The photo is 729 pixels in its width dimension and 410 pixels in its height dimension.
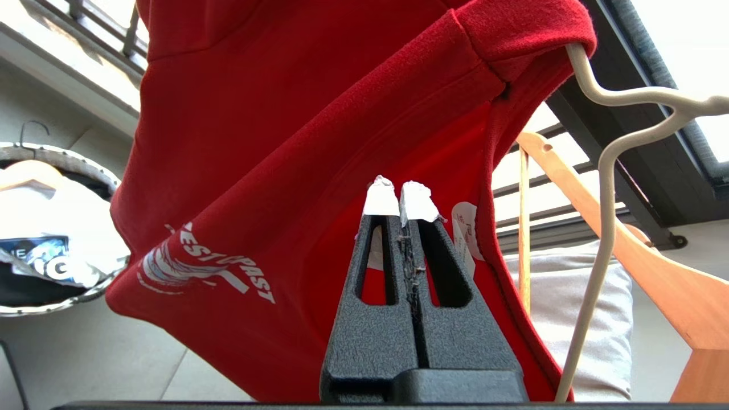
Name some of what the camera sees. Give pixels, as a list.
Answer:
- thin pale off-white wire hanger (603, 188)
- pale cloth (612, 323)

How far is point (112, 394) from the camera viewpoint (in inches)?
37.16

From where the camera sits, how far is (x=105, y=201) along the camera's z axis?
0.84 metres

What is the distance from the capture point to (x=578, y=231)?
0.90m
